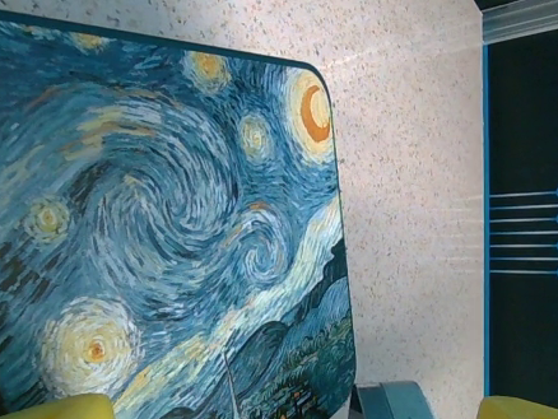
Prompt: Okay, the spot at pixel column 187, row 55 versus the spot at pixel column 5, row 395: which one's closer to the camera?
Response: spot at pixel column 5, row 395

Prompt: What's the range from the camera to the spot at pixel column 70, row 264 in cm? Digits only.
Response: 9.9

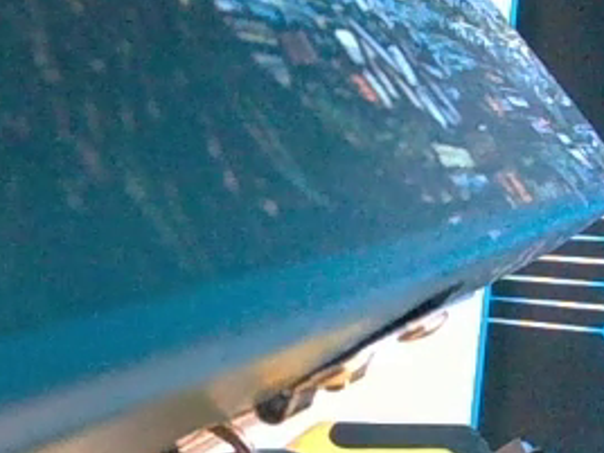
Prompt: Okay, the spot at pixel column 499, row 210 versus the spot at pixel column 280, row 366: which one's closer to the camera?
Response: spot at pixel column 280, row 366

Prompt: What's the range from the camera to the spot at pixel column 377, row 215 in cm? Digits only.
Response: 7.8

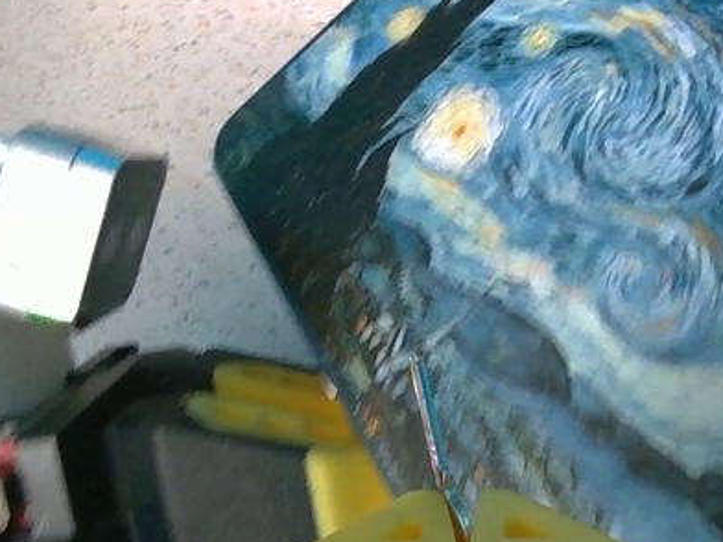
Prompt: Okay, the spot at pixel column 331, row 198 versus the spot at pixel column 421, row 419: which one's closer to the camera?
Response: spot at pixel column 421, row 419

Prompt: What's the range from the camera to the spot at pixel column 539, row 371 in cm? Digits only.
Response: 14.7

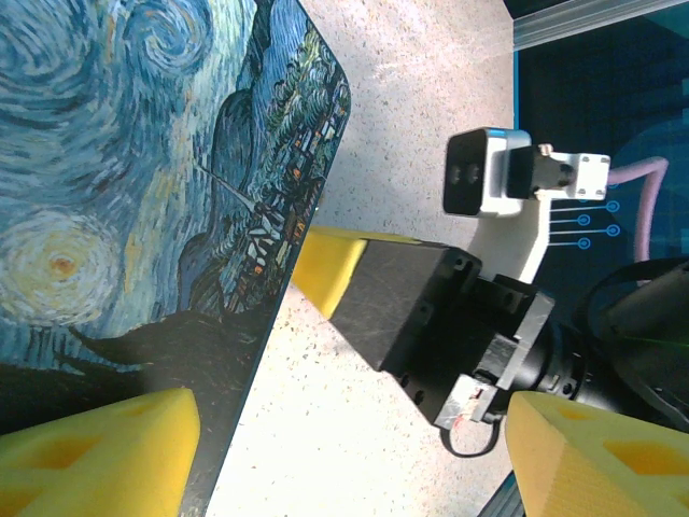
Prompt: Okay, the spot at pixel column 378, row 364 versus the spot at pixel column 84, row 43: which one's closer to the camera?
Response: spot at pixel column 84, row 43

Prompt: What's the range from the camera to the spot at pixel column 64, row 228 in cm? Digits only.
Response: 8.3

